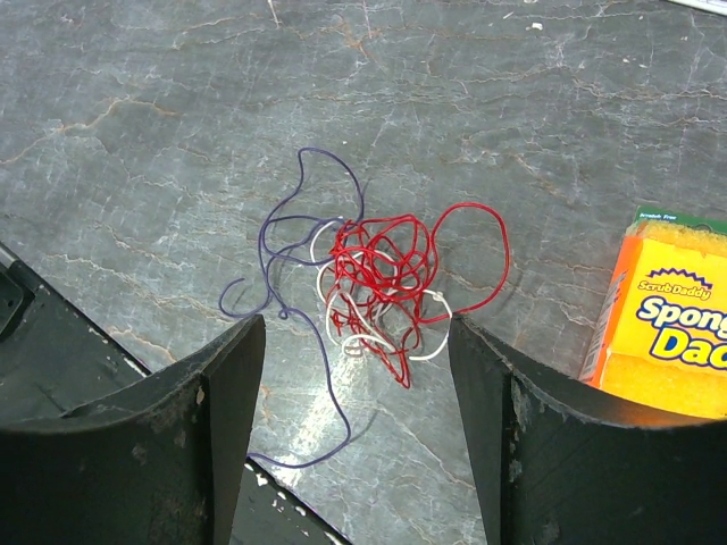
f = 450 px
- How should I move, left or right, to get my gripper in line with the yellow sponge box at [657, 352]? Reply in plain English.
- That's right.
